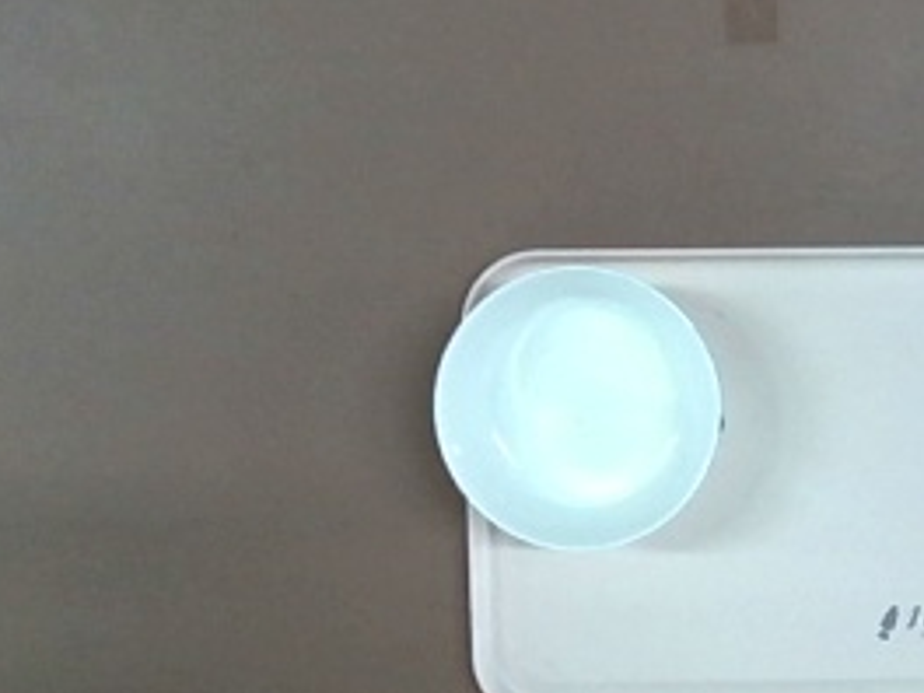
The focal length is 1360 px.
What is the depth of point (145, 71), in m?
0.599
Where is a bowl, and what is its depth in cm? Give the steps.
Position in the image: (575, 386)
Endpoints: (435, 407), (719, 407)
Span in the image = 719 − 435 = 284 px
Physical span ≈ 11.9 cm
Depth = focal length × physical span ÷ span in the image = 1360 × 11.9 ÷ 284 = 57.0 cm
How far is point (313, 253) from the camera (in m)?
0.610
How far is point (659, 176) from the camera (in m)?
0.607
